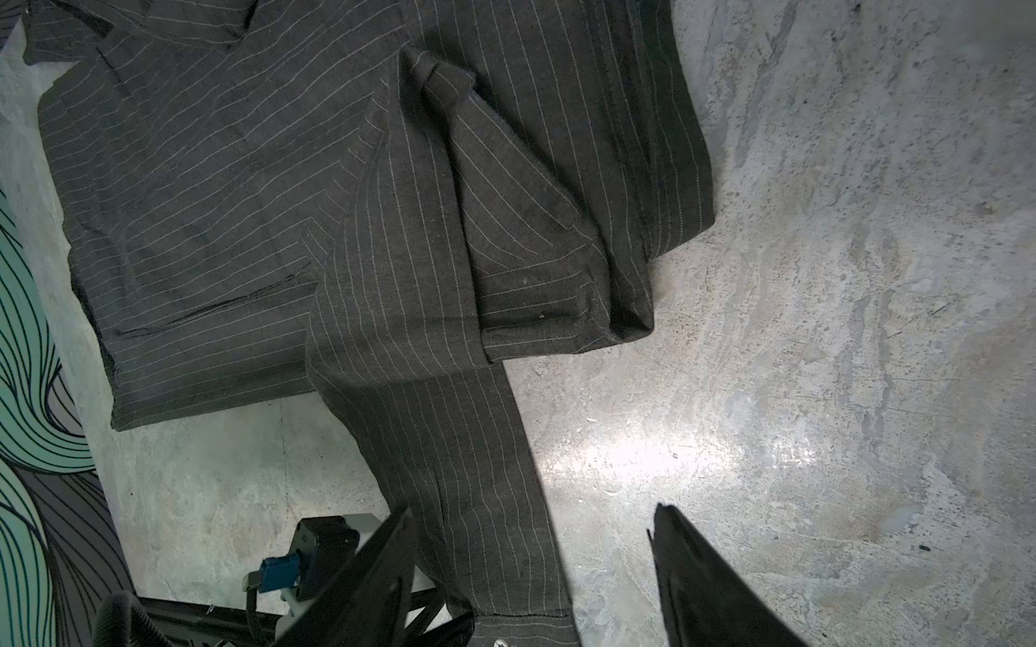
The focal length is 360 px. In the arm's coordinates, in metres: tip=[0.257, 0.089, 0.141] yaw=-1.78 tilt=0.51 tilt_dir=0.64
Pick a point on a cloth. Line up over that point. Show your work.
Cloth: at (379, 196)
Going straight down, the gripper lands at: (615, 376)
Error right in the image: about -0.148 m
Error up in the image: about 0.105 m
Image right, in the arm's axes = (cos(yaw), sin(yaw)) = (cos(-1.78), sin(-1.78)) = (-0.208, -0.978)
Image up, in the arm's axes = (-sin(yaw), cos(yaw)) = (0.978, -0.208)
Move = error right * image right + error up * image up = -0.148 * (-0.208, -0.978) + 0.105 * (0.978, -0.208) = (0.133, 0.123) m
Goal = tip + move = (0.257, 0.089) + (0.133, 0.123) = (0.390, 0.212) m
Length of the move = sqrt(0.133^2 + 0.123^2) = 0.181 m
Lined up before the move (within 0.02 m)? 0.181 >= 0.02, so no
